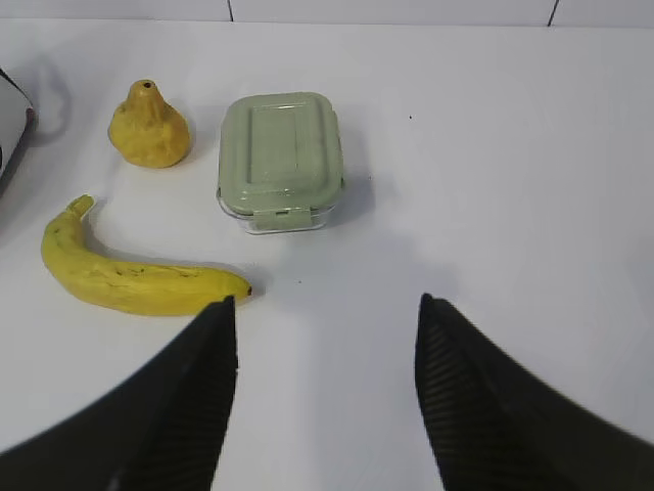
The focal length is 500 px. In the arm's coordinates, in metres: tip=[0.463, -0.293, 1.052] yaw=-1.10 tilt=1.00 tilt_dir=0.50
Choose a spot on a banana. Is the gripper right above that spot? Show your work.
Banana: at (144, 288)
Where the gripper would land: (336, 472)
Gap right in the image ~ -0.145 m
Gap up in the image ~ 0.128 m
Image right, in the arm's axes = (cos(yaw), sin(yaw)) = (cos(-1.10), sin(-1.10)) = (0.454, -0.891)
Image up, in the arm's axes = (-sin(yaw), cos(yaw)) = (0.891, 0.454)
Move = gap right * image right + gap up * image up = -0.145 * (0.454, -0.891) + 0.128 * (0.891, 0.454) = (0.048, 0.187) m
Target = tip + move = (0.463, -0.293) + (0.048, 0.187) = (0.511, -0.106) m
Length of the move = sqrt(0.048**2 + 0.187**2) = 0.193 m
Lined up (within 0.02 m)? 0.193 >= 0.02, so no
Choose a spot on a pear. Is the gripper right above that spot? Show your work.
Pear: at (148, 132)
Where the gripper would land: (336, 472)
Gap right in the image ~ -0.167 m
Gap up in the image ~ 0.285 m
Image right, in the arm's axes = (cos(yaw), sin(yaw)) = (cos(-1.10), sin(-1.10)) = (0.454, -0.891)
Image up, in the arm's axes = (-sin(yaw), cos(yaw)) = (0.891, 0.454)
Move = gap right * image right + gap up * image up = -0.167 * (0.454, -0.891) + 0.285 * (0.891, 0.454) = (0.178, 0.278) m
Target = tip + move = (0.463, -0.293) + (0.178, 0.278) = (0.641, -0.015) m
Length of the move = sqrt(0.178**2 + 0.278**2) = 0.330 m
Lined up (within 0.02 m)? 0.330 >= 0.02, so no
